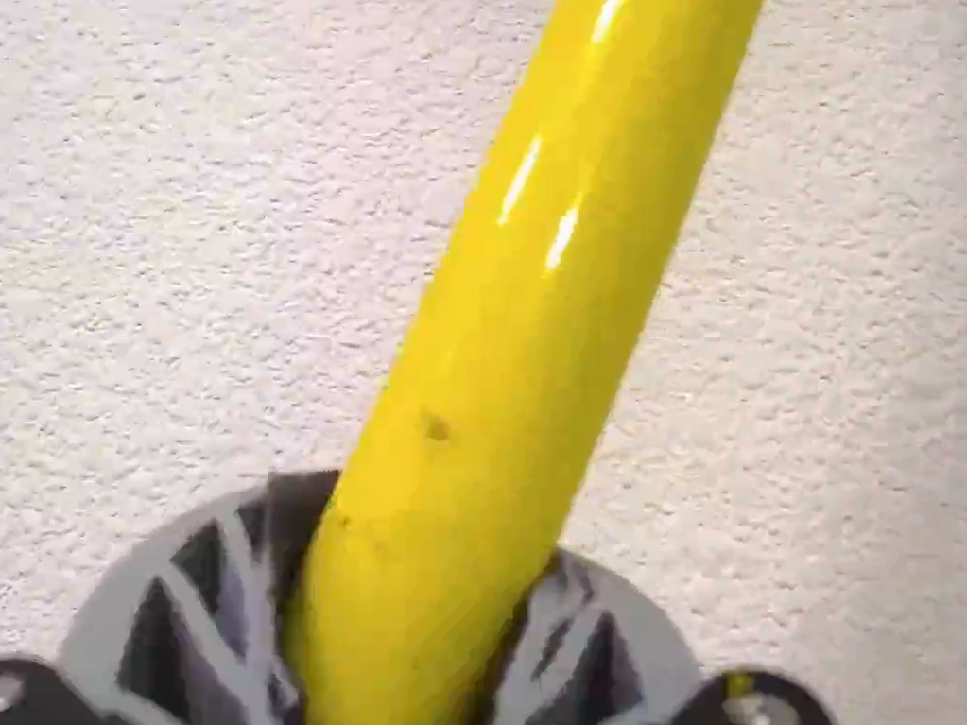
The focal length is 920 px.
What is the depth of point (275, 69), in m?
0.263
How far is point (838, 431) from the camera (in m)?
0.203
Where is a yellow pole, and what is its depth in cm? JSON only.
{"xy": [442, 520], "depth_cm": 8.5}
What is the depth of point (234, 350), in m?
0.240
